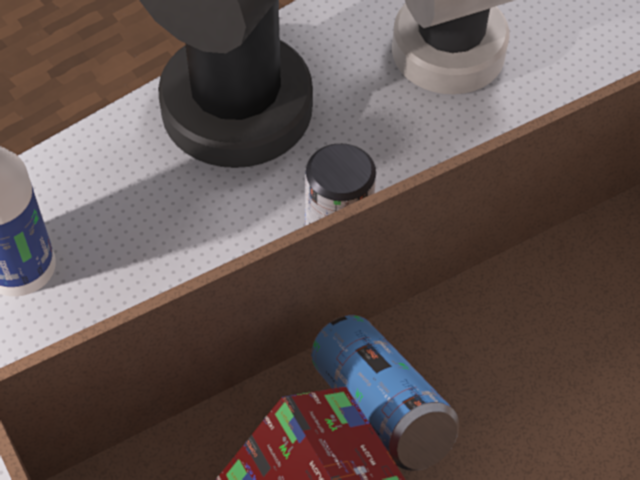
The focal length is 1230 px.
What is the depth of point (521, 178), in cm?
94.4
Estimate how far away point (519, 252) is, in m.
1.034
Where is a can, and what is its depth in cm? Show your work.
Location: (386, 392)
Edge pixels: (362, 410), (412, 367)
Size in pixels = √((412 - 362)² + (410 - 367)²) = 66 px
True size ≈ 4.6 cm
Distance = focal length · true size / size in pixels = 1230 · 4.6 / 66 = 85.7 cm
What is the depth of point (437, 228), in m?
0.936
